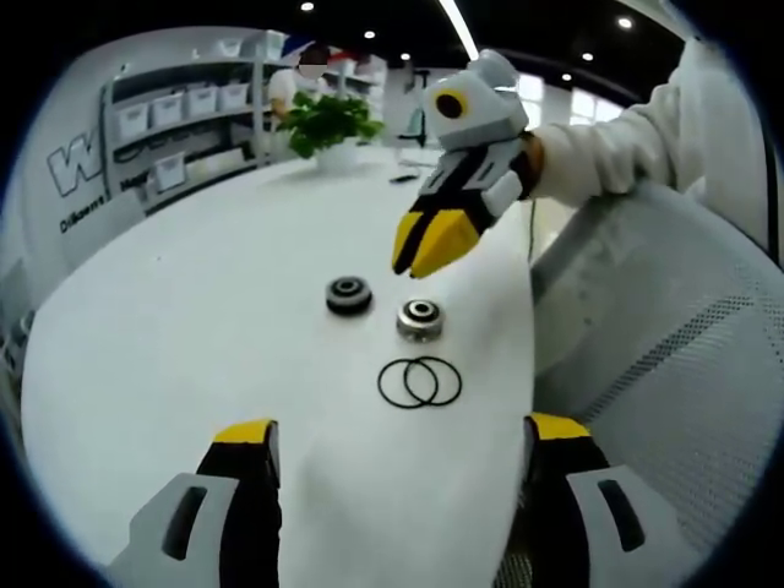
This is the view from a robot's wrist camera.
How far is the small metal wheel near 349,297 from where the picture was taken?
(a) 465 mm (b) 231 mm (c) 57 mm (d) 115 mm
b
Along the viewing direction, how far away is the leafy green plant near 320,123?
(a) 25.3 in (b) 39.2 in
a
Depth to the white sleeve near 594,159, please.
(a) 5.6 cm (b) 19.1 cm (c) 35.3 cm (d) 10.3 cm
b
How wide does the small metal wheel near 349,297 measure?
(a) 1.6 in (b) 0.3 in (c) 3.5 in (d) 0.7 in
a
